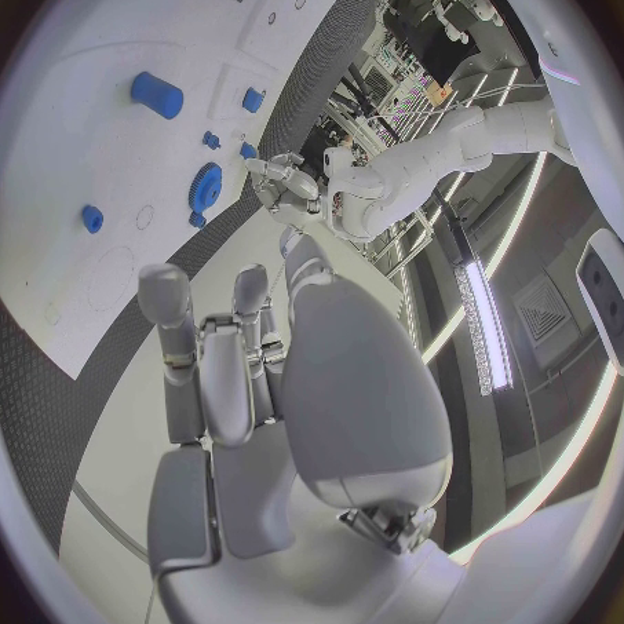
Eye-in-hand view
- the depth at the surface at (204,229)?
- Depth: 31.7 centimeters.
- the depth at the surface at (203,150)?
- Depth: 17.4 centimeters.
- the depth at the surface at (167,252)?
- Depth: 22.3 centimeters.
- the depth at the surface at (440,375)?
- Depth: 215.8 centimeters.
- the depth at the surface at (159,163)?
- Depth: 12.1 centimeters.
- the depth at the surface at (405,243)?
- Depth: 316.8 centimeters.
